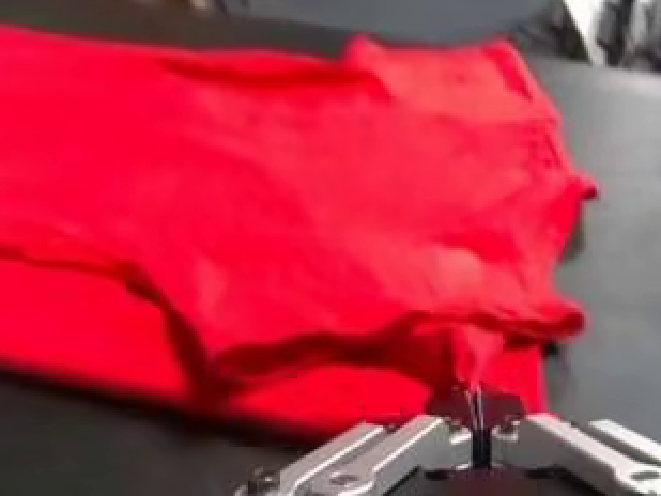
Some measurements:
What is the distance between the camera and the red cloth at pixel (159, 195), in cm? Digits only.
34.9

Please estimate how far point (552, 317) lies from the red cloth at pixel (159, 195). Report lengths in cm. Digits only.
19.4

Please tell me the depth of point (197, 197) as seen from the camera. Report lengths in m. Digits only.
0.346

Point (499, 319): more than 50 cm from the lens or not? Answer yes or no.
no

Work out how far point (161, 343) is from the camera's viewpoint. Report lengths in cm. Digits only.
26.6

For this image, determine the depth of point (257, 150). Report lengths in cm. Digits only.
39.4

